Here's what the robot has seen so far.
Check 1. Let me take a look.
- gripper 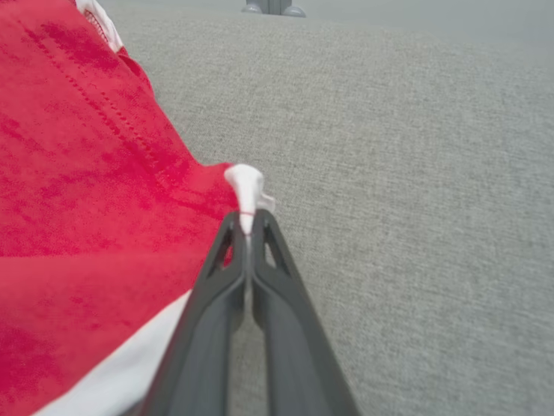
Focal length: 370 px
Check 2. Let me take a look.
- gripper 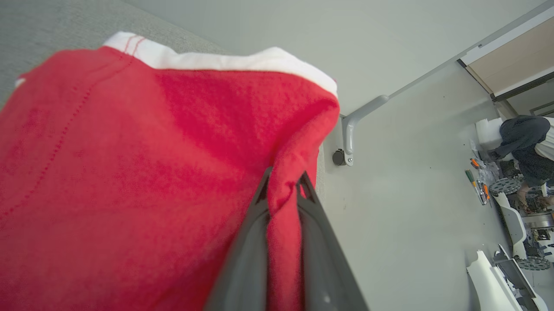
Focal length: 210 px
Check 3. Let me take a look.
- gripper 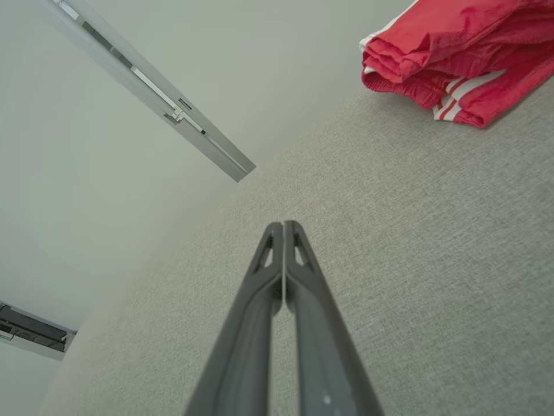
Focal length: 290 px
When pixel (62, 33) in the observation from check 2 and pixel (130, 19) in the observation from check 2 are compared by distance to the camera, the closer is pixel (62, 33) in the observation from check 2.
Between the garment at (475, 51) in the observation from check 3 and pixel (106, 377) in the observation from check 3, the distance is 513 mm.
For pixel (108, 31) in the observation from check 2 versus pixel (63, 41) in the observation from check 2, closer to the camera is pixel (63, 41) in the observation from check 2.
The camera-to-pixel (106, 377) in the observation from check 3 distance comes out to 362 mm.
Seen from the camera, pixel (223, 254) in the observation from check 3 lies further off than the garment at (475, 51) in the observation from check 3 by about 149 mm.
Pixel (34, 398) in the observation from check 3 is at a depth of 836 mm.
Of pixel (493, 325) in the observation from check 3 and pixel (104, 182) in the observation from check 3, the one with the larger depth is pixel (104, 182) in the observation from check 3.
